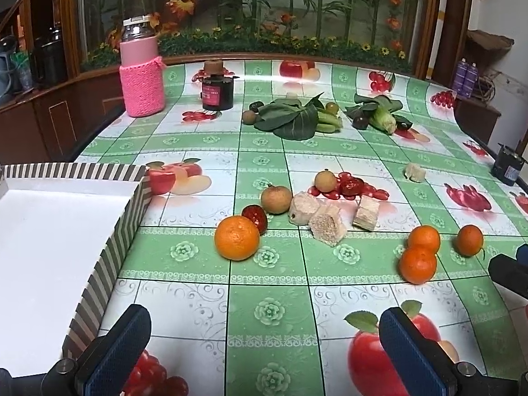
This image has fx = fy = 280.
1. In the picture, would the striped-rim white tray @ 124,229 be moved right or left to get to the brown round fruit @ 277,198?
right
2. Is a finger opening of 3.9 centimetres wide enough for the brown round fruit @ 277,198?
yes
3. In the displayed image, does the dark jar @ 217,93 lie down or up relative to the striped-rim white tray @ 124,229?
up
